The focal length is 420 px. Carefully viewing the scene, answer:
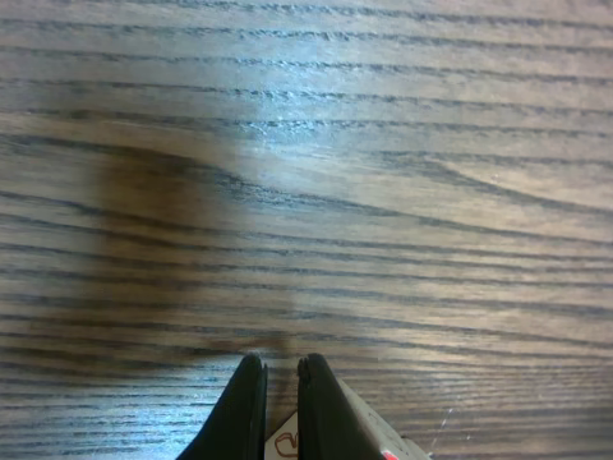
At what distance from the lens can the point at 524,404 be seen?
13.4 cm

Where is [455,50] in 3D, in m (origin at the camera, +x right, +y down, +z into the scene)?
(0.038, -0.046, 0.109)

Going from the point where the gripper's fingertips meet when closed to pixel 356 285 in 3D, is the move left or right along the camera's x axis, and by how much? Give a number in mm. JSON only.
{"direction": "right", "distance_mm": 21}

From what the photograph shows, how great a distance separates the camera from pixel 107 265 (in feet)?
0.308

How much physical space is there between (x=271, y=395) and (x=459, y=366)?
0.184 ft

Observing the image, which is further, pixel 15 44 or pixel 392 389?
pixel 392 389

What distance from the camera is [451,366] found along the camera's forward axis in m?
0.124

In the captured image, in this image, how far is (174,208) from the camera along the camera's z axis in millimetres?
96

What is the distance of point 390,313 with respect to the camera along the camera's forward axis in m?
0.116

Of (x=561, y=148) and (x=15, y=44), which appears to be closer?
(x=15, y=44)

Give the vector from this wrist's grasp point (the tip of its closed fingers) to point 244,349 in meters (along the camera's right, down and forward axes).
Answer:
(-0.008, -0.003, 0.011)

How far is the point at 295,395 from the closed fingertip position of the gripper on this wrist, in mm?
21

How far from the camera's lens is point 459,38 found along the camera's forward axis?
0.108 metres

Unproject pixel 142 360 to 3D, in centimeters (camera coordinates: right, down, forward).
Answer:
(-4.1, 3.2, 10.0)

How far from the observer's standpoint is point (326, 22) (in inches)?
3.89

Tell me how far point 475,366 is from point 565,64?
89mm

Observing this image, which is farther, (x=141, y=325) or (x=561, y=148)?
(x=561, y=148)

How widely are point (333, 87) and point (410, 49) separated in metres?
0.022

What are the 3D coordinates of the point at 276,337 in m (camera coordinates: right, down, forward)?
(-0.008, 0.028, 0.108)

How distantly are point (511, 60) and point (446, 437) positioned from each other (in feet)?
0.359

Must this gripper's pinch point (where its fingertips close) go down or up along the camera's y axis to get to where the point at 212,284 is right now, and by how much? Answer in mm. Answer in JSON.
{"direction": "up", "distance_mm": 21}

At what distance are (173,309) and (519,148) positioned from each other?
0.102 metres

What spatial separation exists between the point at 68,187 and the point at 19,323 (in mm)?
34

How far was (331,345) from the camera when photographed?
11.3 centimetres

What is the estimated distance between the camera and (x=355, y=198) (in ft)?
0.353
